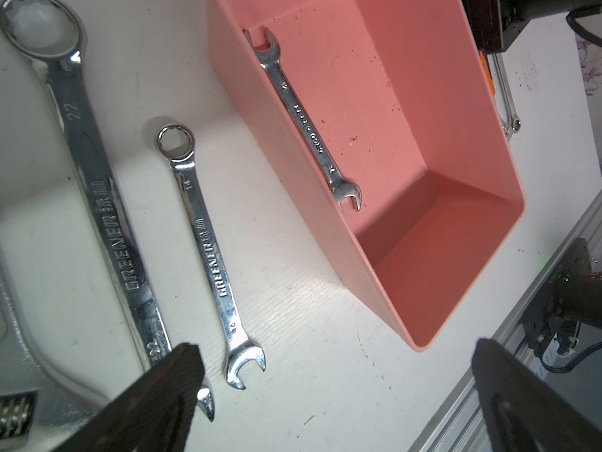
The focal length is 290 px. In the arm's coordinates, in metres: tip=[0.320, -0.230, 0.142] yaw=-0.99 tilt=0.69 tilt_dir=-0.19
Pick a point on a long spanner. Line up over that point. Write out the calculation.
Long spanner: at (246, 351)
Where the gripper would land: (249, 267)
Gap right in the picture ≈ -0.002 m
Gap up in the picture ≈ -0.055 m
Picture right, in the arm's axes = (cos(yaw), sin(yaw)) = (cos(-0.99), sin(-0.99)) = (0.549, -0.836)
Picture up, in the arm's axes = (-sin(yaw), cos(yaw)) = (0.836, 0.549)
Move = gap right * picture right + gap up * picture up = -0.002 * (0.549, -0.836) + (-0.055) * (0.836, 0.549) = (-0.047, -0.029) m
Target = tip + move = (0.320, -0.230) + (-0.047, -0.029) = (0.273, -0.259) m
Length of the move = sqrt((-0.047)^2 + (-0.029)^2) = 0.055 m
Lined up already (within 0.02 m)? 0.055 >= 0.02, so no
